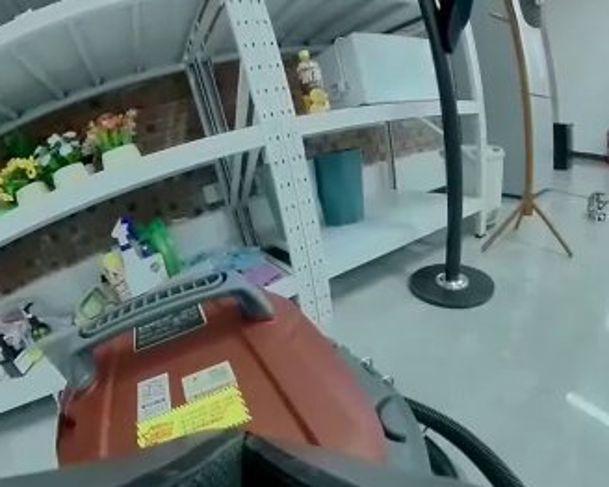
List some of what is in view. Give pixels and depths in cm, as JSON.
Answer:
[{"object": "red shell", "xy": [199, 381], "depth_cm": 14.1}]

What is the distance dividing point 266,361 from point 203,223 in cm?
121.7

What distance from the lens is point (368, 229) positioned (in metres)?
1.109

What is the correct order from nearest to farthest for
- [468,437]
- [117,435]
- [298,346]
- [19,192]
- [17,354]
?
[117,435] < [298,346] < [468,437] < [17,354] < [19,192]

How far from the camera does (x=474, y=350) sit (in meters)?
0.665

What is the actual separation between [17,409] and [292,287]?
1.106 m

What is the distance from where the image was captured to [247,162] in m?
1.017

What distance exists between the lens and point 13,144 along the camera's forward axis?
0.617 meters

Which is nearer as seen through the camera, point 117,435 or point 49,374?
point 117,435

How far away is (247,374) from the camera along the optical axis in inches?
5.75

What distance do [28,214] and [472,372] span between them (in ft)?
3.585

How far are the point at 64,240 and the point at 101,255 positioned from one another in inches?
7.38

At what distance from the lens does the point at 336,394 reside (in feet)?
0.451

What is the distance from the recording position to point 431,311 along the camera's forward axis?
0.859 m

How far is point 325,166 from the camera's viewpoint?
3.613 feet

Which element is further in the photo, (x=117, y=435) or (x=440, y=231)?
(x=440, y=231)

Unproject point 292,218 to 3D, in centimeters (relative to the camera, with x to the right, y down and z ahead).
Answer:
(-3.2, -6.9, 77.7)

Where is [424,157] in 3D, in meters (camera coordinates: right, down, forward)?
(0.832, -0.607, 1.931)
